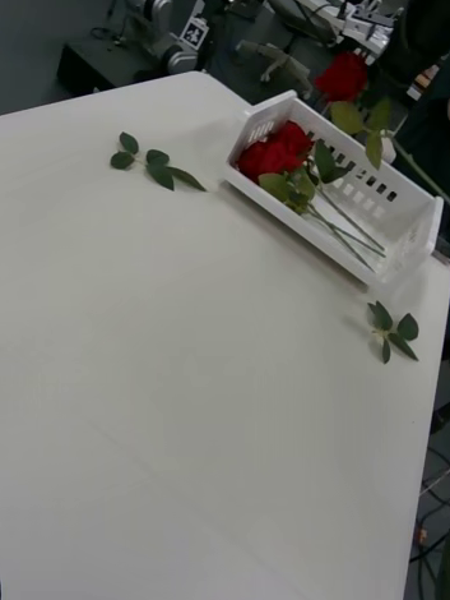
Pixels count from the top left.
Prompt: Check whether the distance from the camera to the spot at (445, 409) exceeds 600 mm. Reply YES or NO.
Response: YES

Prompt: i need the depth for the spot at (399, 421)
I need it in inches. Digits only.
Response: 25.6

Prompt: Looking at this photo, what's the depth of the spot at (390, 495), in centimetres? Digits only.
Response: 56.1

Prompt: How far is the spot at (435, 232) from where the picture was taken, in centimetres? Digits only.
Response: 80.8

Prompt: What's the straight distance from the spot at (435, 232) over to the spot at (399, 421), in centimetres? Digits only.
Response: 33.0

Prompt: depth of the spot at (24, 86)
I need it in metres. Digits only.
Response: 2.210

